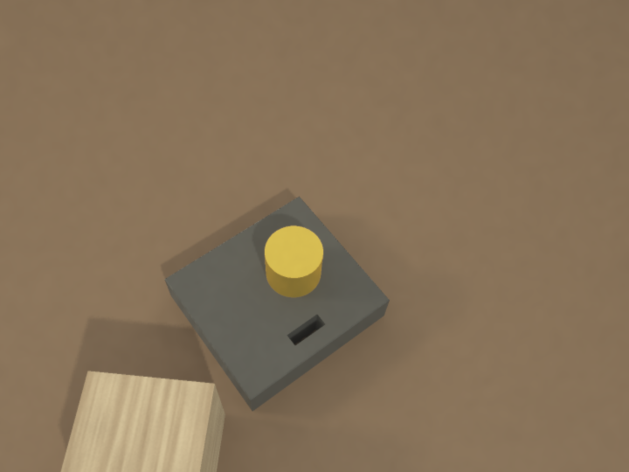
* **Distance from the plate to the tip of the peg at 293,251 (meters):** 0.02
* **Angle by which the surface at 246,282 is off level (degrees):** 0
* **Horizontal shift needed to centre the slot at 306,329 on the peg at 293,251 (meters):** 0.03
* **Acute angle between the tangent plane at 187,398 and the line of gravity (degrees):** 90
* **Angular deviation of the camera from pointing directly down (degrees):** 29
